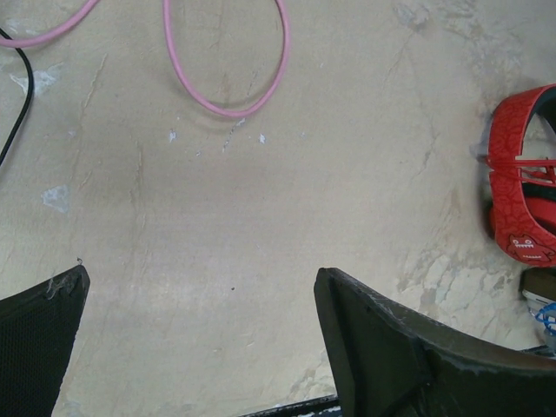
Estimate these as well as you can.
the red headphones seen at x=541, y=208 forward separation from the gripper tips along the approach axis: 0.16 m
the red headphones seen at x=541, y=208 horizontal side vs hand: right
